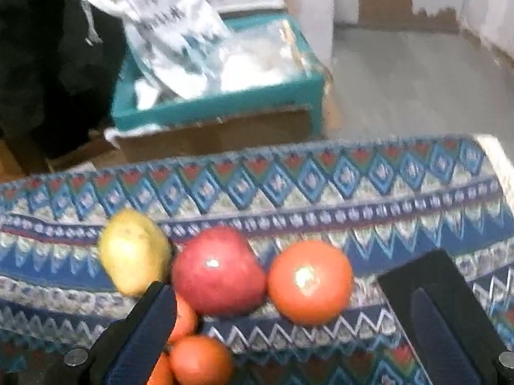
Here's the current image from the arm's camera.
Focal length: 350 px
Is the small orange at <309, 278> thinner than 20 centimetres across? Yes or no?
Yes.
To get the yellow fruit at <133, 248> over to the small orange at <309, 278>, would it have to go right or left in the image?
Right.
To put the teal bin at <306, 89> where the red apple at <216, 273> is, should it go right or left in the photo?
Left.
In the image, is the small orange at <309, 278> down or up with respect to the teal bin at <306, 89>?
Down.
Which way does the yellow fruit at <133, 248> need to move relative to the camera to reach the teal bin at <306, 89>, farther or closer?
Farther.
